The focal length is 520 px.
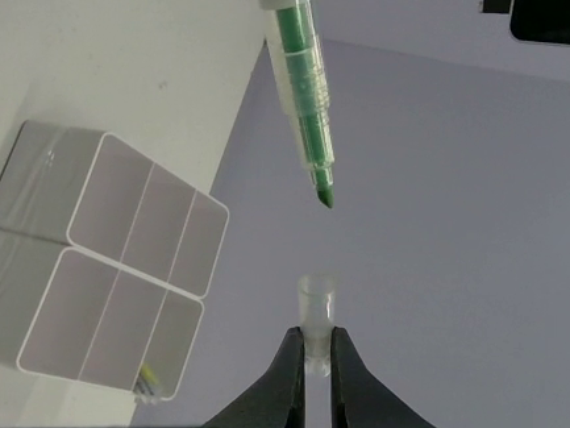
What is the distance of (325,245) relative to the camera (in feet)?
2.664

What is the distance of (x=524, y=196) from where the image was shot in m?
0.801

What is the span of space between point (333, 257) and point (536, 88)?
0.464 metres

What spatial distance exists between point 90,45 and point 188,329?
0.274 m

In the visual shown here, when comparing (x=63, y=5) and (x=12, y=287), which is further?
(x=63, y=5)

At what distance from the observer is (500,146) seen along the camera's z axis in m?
0.844

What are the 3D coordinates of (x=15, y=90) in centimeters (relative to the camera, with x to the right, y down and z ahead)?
(-20.4, -9.3, 41.6)

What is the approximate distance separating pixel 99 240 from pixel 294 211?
445mm

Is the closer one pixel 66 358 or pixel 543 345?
pixel 66 358

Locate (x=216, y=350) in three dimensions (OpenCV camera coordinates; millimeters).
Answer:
(-101, 204, 765)

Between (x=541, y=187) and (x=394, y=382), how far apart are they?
1.284 ft

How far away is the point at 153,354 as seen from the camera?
1.576ft

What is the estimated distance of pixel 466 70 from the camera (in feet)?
3.017

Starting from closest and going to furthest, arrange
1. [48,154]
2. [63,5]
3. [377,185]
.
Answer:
[48,154]
[63,5]
[377,185]

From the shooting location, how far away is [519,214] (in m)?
0.790

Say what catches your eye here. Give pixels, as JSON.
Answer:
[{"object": "small clear cap", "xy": [313, 298]}]

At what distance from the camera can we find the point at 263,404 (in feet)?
0.281

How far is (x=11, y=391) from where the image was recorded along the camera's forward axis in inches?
18.22
